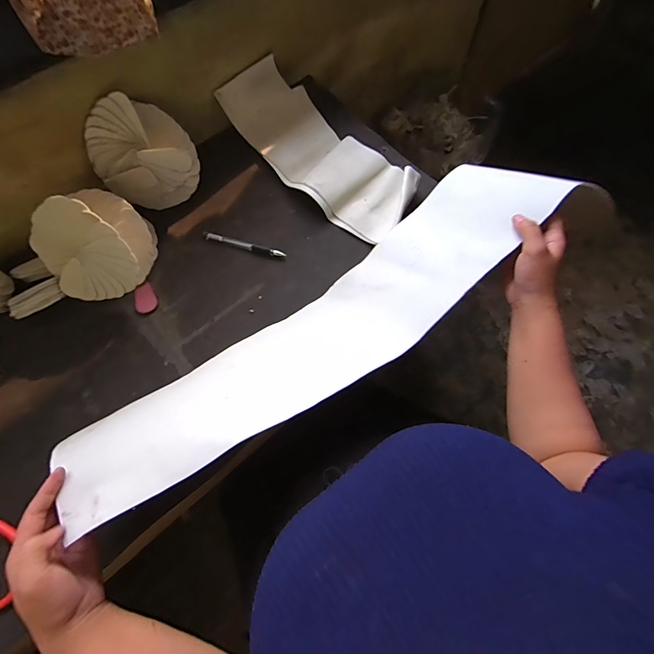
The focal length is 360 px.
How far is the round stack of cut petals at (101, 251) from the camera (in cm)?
47.9
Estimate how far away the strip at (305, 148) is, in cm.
57.6
